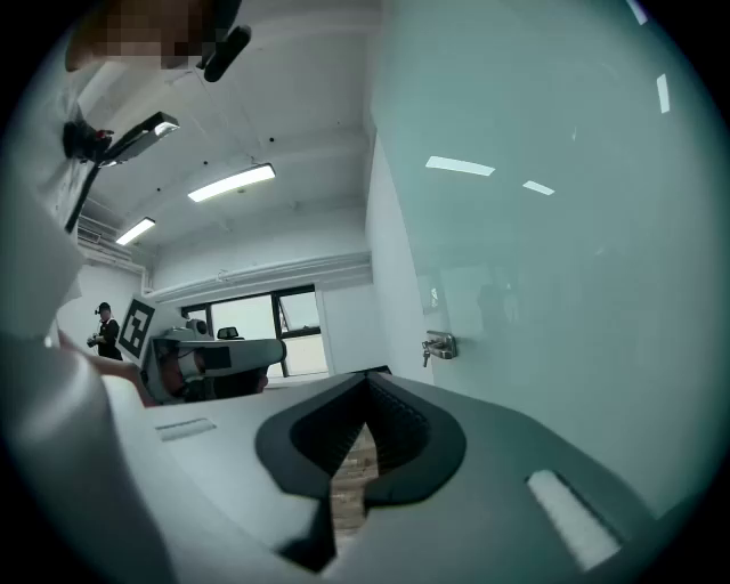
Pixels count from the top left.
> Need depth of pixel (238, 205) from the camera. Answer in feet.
approximately 7.8 ft
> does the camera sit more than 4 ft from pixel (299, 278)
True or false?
true
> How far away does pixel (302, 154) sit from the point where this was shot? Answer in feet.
approximately 5.8 ft
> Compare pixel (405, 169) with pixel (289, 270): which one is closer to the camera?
pixel (405, 169)
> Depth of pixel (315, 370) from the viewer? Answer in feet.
approximately 9.0 ft
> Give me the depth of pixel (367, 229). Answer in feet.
approximately 8.0 ft
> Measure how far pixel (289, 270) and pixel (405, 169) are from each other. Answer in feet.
approximately 8.0 ft
